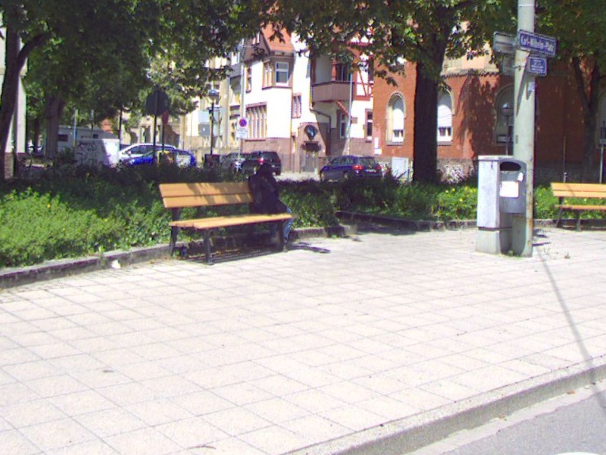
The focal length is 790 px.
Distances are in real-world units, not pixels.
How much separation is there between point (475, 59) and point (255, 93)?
29.6 metres

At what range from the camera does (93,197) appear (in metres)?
10.2

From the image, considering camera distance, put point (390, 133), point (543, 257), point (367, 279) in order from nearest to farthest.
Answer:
point (367, 279)
point (543, 257)
point (390, 133)

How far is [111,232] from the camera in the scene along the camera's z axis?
862cm

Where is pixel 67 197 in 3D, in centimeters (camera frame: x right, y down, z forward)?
(-278, -33, 905)

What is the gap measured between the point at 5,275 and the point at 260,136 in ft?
186

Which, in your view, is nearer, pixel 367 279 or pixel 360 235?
pixel 367 279

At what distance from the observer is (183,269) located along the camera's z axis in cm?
805

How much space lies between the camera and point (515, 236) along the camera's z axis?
37.7ft

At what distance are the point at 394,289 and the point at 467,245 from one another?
4157 mm

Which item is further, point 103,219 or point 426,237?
point 426,237

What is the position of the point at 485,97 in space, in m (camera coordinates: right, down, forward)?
(8.25, -5.75, 36.61)

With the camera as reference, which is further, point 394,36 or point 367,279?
point 394,36

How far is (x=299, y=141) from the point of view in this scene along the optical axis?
193 ft

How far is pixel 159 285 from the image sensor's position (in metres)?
7.22

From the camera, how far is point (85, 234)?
26.8ft

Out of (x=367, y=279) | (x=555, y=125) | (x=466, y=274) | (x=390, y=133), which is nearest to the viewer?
(x=367, y=279)

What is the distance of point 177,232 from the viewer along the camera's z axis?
28.9ft

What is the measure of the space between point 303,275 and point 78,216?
99.3 inches

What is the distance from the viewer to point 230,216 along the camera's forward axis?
9091mm

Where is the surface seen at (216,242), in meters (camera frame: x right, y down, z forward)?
(-1.08, 0.17, 9.74)

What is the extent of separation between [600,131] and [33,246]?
3404cm

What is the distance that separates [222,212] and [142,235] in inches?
66.6
